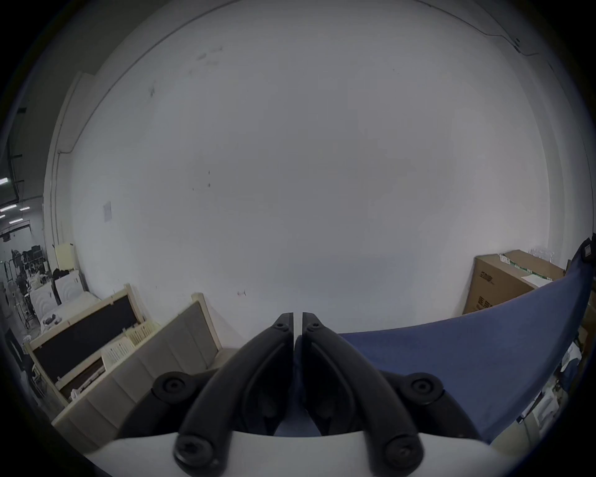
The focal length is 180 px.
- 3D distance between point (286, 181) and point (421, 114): 71.1 cm
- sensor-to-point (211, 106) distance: 65.4 cm
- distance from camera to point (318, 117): 62.1 cm
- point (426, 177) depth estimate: 60.3 cm
